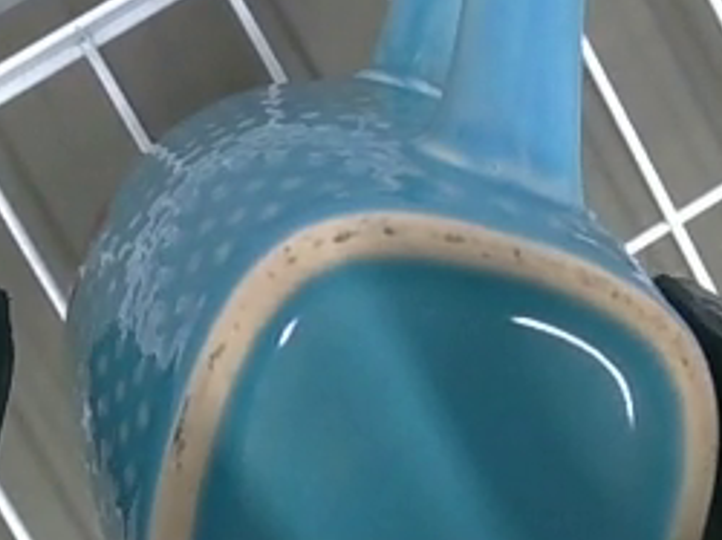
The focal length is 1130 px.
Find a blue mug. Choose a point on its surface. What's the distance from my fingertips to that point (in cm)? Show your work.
Where the fingertips would meet: at (322, 309), depth ≈ 14.9 cm
Blue mug: at (399, 420), depth ≈ 9.8 cm
Ahead = object depth - fingertip depth = 9.8 - 14.9 = -5.1 cm
Right of the fingertips ≈ 0.6 cm
Down from the fingertips ≈ 0.3 cm
Distance = √(ahead² + right² + down²) = √((-5.1)² + 0.6² + 0.3²) = 5.1 cm
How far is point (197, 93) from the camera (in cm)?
24.4
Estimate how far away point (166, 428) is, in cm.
9.9
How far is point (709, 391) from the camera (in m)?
0.10
